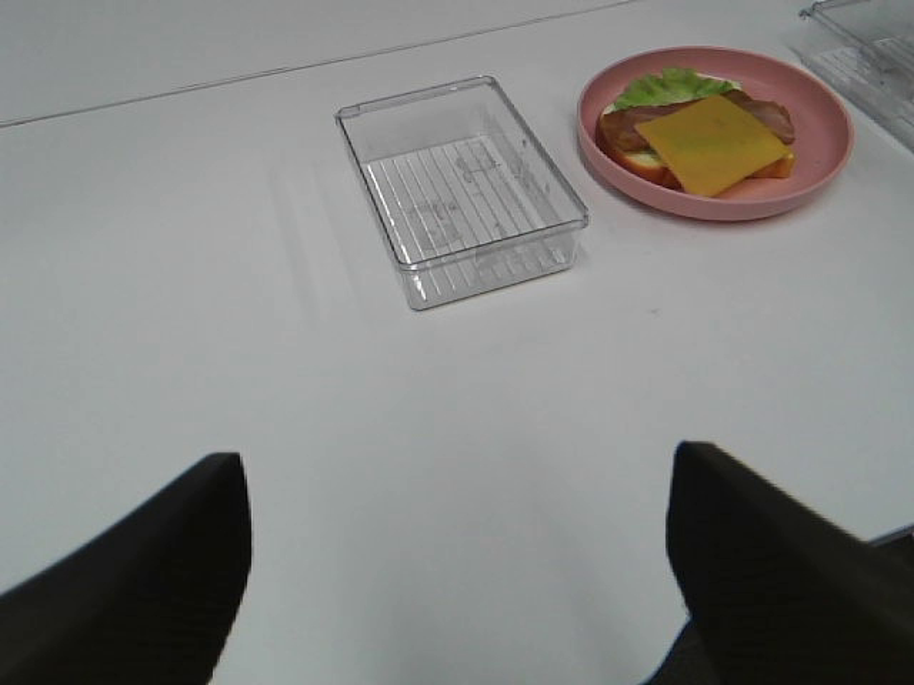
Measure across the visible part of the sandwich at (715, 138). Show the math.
Actual size ≈ 15.0 cm
Opposite edges: (607, 107), (795, 161)
Size in the image = √((795 − 607)² + (161 − 107)²) = 196 px
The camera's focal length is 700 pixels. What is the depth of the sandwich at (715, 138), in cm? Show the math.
Distance from the camera = focal length × actual size ÷ size in the image = 700 × 15.0 ÷ 196 = 53.6 cm
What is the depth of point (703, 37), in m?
0.700
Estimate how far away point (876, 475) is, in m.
0.385
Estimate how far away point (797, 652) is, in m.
0.082
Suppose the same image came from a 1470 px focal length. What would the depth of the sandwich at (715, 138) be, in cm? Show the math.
Distance from the camera = focal length × actual size ÷ size in the image = 1470 × 15.0 ÷ 196 = 112.5 cm
